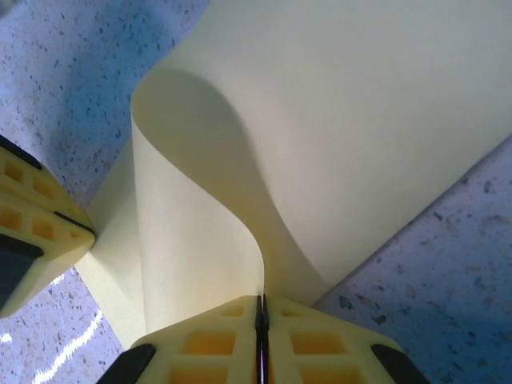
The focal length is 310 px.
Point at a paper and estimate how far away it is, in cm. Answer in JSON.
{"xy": [302, 126], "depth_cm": 9.2}
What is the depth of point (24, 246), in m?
0.099
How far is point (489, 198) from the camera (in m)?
0.072
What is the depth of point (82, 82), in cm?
14.3
